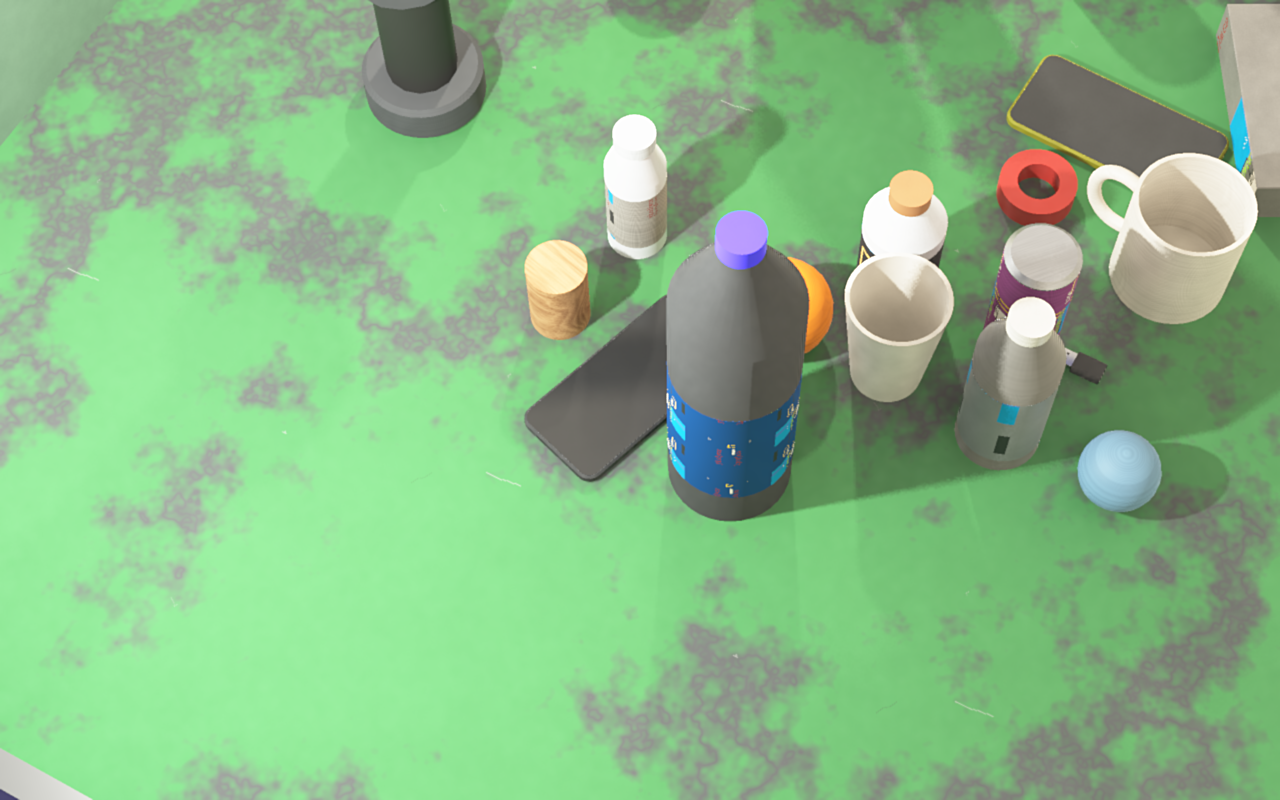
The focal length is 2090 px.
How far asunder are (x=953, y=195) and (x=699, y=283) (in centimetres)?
40.8

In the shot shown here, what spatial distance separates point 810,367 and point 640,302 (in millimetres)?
136

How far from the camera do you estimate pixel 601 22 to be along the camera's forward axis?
1673mm

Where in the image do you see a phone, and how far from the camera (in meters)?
[608, 399], 1.506 meters

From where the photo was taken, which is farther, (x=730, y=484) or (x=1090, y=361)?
(x=1090, y=361)

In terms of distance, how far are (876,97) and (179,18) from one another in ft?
1.84

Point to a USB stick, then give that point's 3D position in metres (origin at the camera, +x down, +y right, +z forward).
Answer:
(1085, 366), at (-0.024, 0.322, 1.512)

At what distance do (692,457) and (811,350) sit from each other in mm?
177

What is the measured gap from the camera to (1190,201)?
1539 mm

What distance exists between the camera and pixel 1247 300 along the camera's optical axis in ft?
5.07

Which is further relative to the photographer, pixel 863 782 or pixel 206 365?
pixel 206 365

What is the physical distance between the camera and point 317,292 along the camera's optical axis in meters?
1.56

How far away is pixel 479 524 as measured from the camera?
1.47 metres

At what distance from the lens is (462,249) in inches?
62.06

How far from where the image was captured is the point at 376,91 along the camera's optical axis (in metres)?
1.60

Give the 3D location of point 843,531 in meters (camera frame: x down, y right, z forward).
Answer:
(0.092, 0.143, 1.465)

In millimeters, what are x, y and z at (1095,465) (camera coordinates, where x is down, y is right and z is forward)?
(45, 312, 1433)

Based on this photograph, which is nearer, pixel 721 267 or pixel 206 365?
pixel 721 267

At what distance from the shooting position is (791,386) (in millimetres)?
1327
